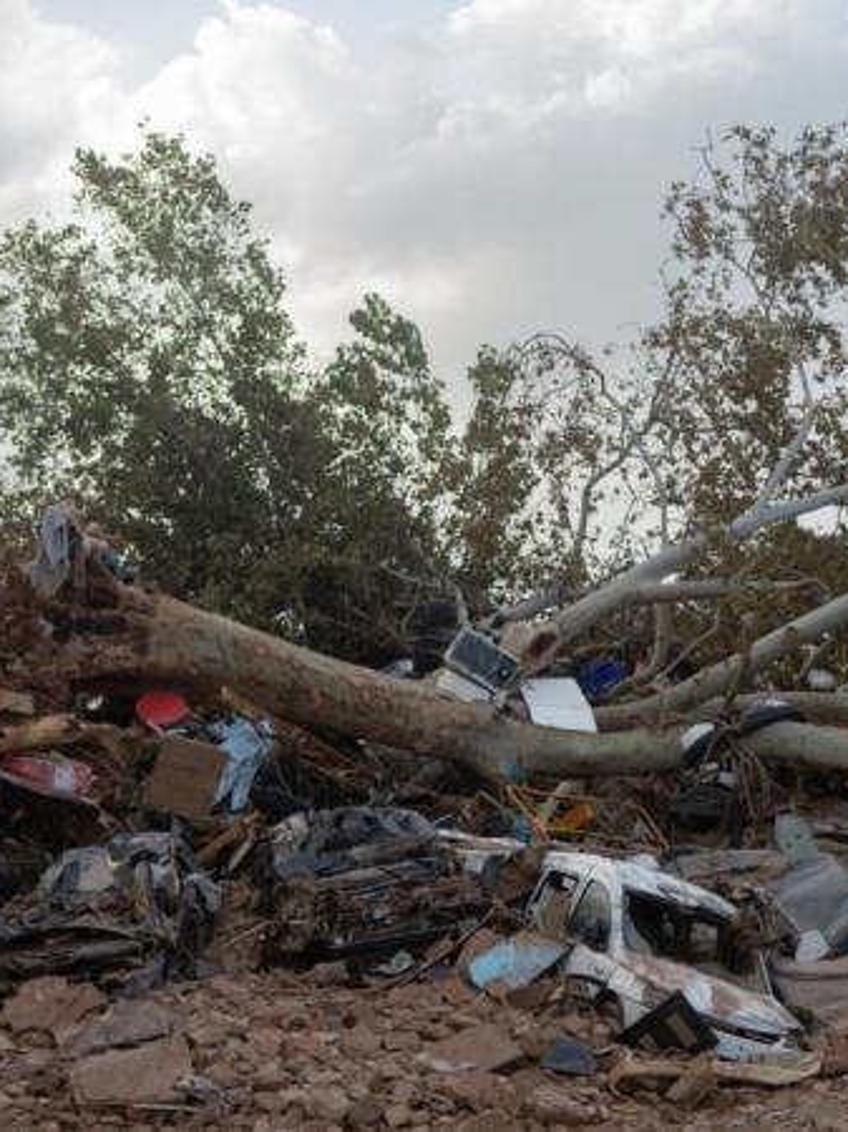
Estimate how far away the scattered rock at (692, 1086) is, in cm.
771.1
